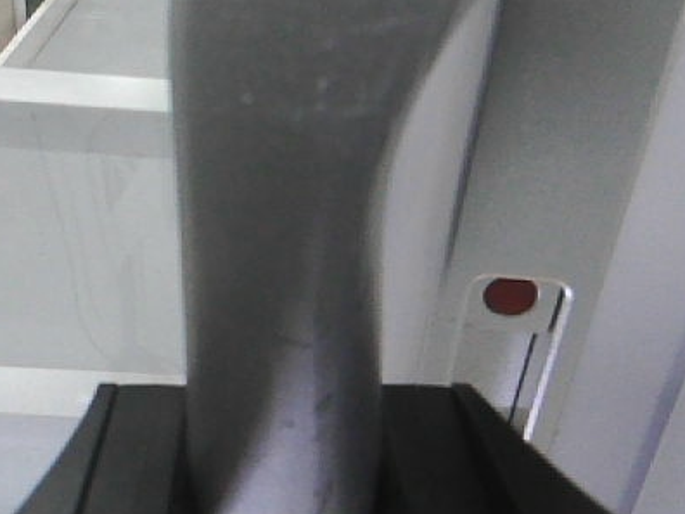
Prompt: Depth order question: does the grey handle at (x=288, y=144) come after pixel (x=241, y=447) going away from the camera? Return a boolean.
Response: false

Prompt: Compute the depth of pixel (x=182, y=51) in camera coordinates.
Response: In camera coordinates, pixel (x=182, y=51) has a depth of 6.8 centimeters.

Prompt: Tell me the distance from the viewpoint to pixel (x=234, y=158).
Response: In this image, the depth of pixel (x=234, y=158) is roughly 7.3 centimeters.

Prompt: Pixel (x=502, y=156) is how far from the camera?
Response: Along the camera's viewing axis, pixel (x=502, y=156) is 22.2 centimeters out.

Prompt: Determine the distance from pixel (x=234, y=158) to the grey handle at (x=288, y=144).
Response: In the real scene, pixel (x=234, y=158) and the grey handle at (x=288, y=144) are separated by 0.5 centimeters, point to point.

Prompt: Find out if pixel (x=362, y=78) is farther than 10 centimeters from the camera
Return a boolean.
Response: false

